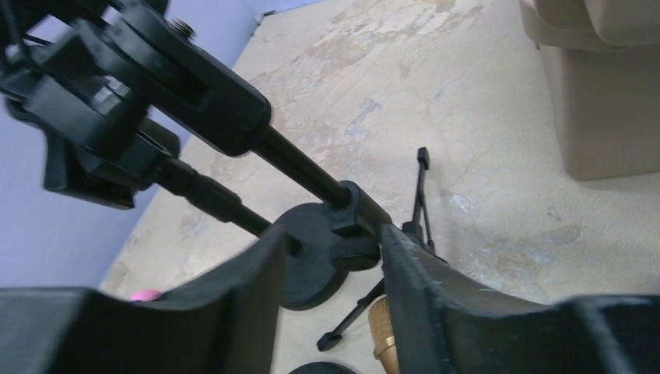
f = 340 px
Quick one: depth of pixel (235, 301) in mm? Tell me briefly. Roughly 74mm.
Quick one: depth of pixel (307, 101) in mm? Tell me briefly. Roughly 478mm.
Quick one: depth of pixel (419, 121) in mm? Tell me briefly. Roughly 359mm.
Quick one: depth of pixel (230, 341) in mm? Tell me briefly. Roughly 72mm.
